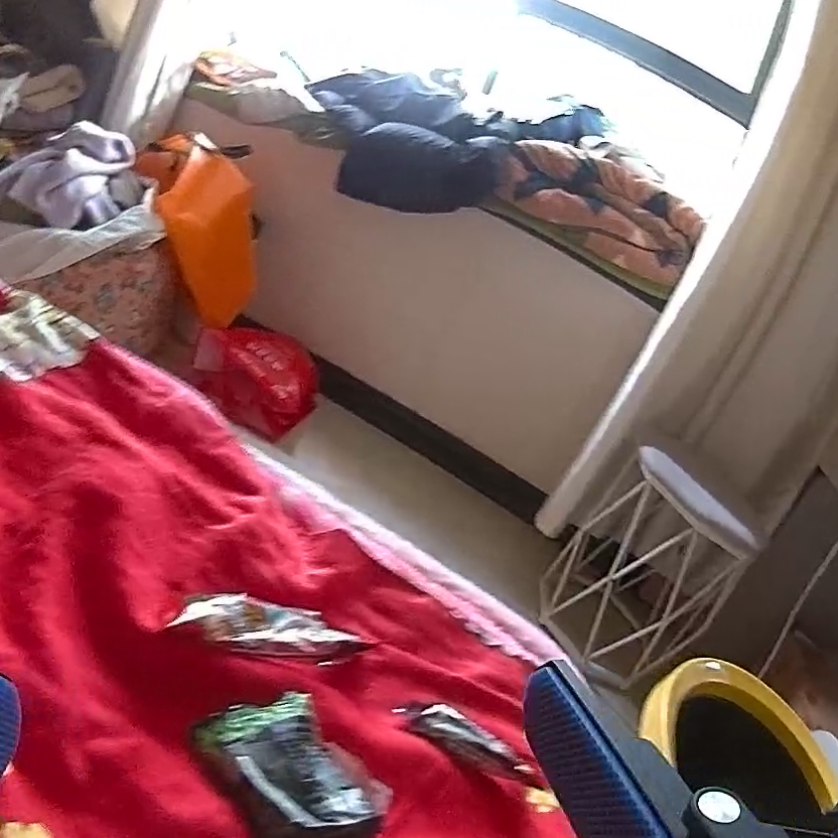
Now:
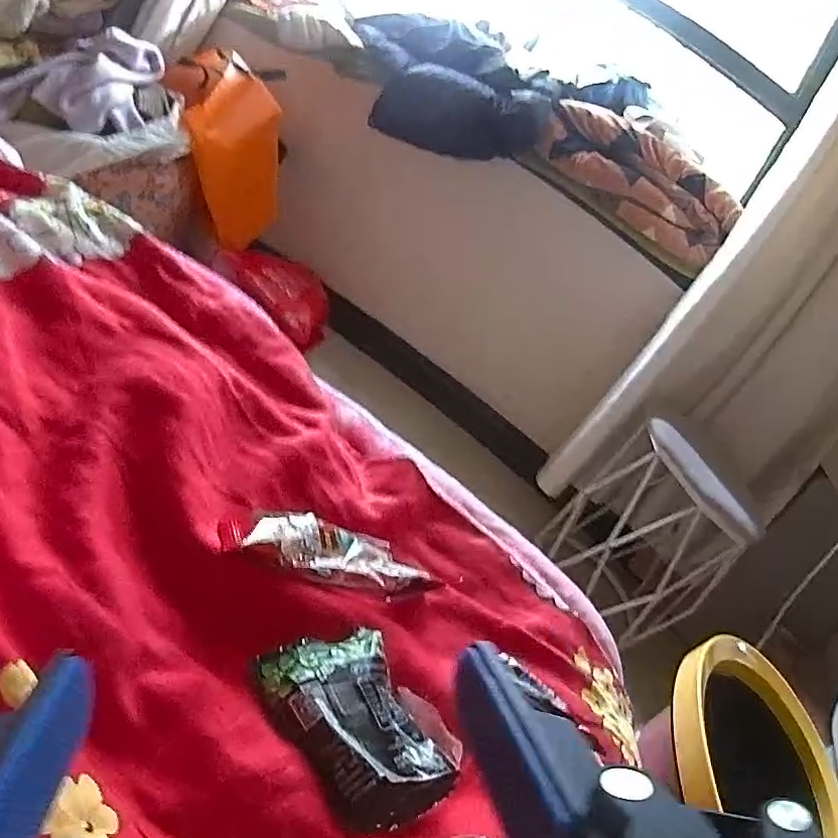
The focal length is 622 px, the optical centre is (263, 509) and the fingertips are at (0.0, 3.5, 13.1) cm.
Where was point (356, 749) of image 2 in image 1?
[275, 799]
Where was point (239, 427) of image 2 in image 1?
[178, 519]
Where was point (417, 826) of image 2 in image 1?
out of view
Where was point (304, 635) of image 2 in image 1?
[235, 700]
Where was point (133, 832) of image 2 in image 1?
out of view
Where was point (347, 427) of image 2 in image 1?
[292, 505]
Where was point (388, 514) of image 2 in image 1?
[325, 584]
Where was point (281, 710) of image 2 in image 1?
[212, 768]
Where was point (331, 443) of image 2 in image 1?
[266, 525]
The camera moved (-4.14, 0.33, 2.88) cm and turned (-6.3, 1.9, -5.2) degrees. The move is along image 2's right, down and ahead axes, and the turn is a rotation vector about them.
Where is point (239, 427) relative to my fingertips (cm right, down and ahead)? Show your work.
In image 1: (178, 519)
Lens distortion: small
With the camera's turn undone = (178, 519) rotated by (6.3, -1.9, 5.2) degrees = (159, 442)
Disparity in x = 159 - 239 = -80 px
Pixels from centre = 159 - 263 = -104 px
Depth = (focal length * move right - pixels from centre * move ahead) / disparity = (622 * (-4.14) - (-104) * 2.88) / (-80) = (-2575.08 - (-299.52)) / (-80) = -2275.56 / (-80) = 28.4 cm
Right of the camera = (x - centre x) * depth / focal length = (239 - 263) * 28.4 / 622 = -1.1 cm
Down from the camera = (y - centre y) * depth / focal length = (427 - 509) * 28.4 / 622 = -3.7 cm
Offset = (right, down, depth) - fingertips = (-1.1, -3.7, 28.4) - (0.0, 3.5, 13.1) = (-1.1, -7.2, 15.3) cm
Is that point where the fingertips would close? no
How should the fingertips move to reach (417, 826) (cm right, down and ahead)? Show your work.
In image 1: out of view, so can't triangulate
Depth: about 19.3 cm
Right of the camera: about 5.4 cm
Down from the camera: about 11.1 cm
Offset = (right, down, depth) - fingertips = (5.4, 11.1, 19.3) - (0.0, 3.5, 13.1) = (5.4, 7.6, 6.2) cm
Is that point where the fingertips would close? no
